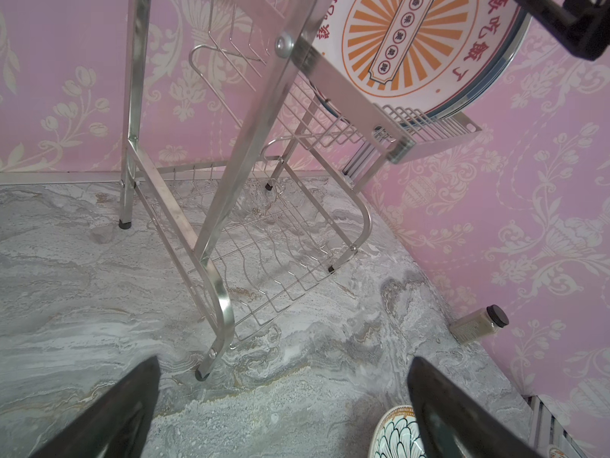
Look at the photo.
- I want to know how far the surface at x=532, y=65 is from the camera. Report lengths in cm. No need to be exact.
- 60 centimeters
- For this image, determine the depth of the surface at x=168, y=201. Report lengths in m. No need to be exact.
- 0.24 meters
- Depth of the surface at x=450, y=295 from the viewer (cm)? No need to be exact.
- 77 centimeters
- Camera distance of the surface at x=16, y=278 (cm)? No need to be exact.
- 26 centimeters
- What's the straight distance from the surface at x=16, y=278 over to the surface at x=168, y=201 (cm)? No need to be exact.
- 20 centimeters
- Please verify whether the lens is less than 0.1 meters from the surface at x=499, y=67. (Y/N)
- N
